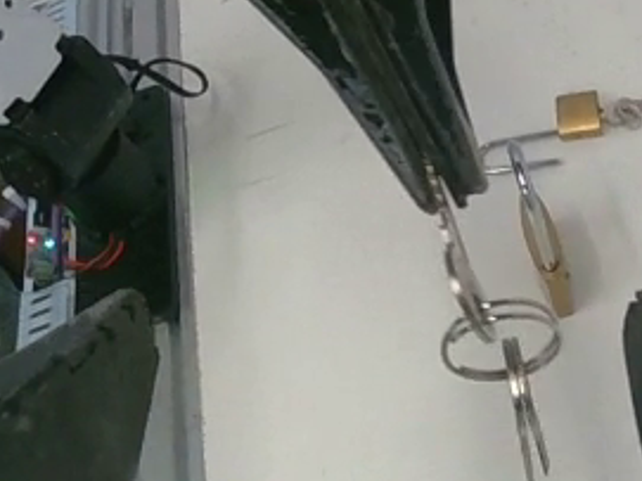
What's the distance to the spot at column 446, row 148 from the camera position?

~17.8 cm.

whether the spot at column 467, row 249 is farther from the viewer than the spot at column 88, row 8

No.

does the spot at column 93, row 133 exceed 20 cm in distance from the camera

Yes.

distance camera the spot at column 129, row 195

~61.2 cm.

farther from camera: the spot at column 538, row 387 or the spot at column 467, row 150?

The spot at column 538, row 387.

